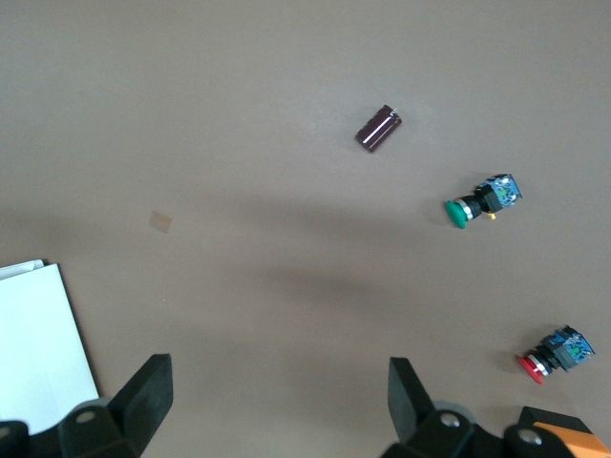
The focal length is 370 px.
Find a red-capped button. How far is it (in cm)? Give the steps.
Pixel: (557, 353)
Edges: (527, 371), (584, 337)
Size in the image = sqrt((584 - 527)**2 + (371 - 337)**2) = 66 px
True size ~ 7.9 cm
Distance from the camera = focal length * true size / size in the image = 370 * 7.9 / 66 = 44.3 cm
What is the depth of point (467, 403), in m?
0.508
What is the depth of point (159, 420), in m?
0.136
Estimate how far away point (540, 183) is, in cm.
44.4
